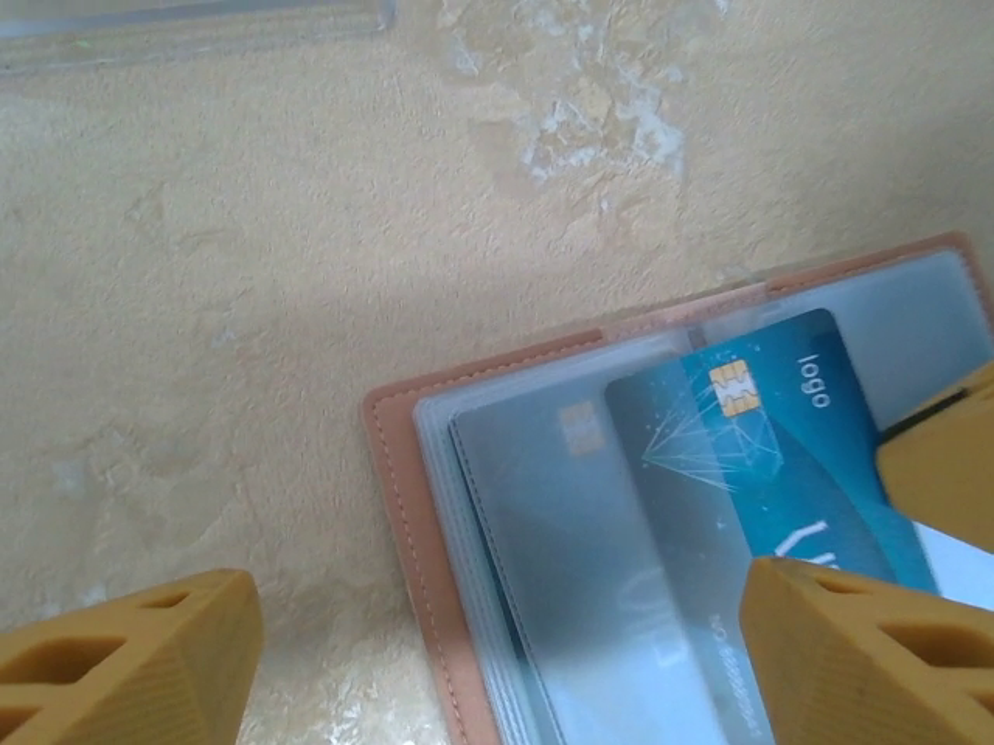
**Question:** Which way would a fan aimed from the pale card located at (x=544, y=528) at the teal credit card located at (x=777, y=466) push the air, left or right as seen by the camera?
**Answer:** right

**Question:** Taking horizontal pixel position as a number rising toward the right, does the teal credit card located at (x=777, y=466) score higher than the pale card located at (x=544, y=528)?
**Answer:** yes

